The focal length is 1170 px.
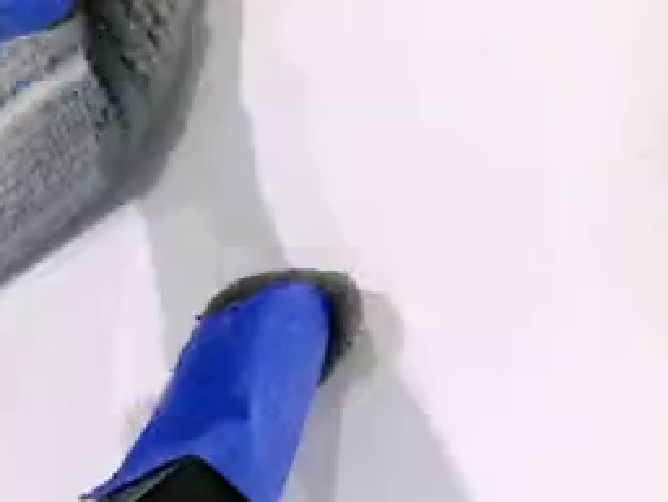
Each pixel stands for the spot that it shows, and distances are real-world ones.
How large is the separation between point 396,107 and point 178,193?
3.4cm

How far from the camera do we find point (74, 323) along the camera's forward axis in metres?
0.172

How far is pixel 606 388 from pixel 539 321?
0.011 m

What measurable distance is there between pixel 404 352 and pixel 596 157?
0.035m

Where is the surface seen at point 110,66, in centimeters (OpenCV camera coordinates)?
(-3.0, -2.5, 15.9)

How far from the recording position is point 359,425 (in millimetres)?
153

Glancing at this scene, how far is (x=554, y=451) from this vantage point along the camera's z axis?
14.2 cm

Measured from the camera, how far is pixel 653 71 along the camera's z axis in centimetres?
13.4

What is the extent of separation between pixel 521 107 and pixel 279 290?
0.036 metres

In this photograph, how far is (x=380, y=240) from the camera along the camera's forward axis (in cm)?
14.9

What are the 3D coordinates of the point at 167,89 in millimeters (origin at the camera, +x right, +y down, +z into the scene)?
(-22, -22, 158)

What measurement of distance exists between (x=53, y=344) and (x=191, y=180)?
3.3 centimetres

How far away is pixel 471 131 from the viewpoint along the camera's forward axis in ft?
0.470

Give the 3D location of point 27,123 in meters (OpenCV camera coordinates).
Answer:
(-0.042, -0.018, 0.165)

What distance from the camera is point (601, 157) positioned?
13.7 centimetres

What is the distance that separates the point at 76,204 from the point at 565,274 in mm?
69

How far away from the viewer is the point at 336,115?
0.495ft

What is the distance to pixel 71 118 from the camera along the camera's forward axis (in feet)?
0.533
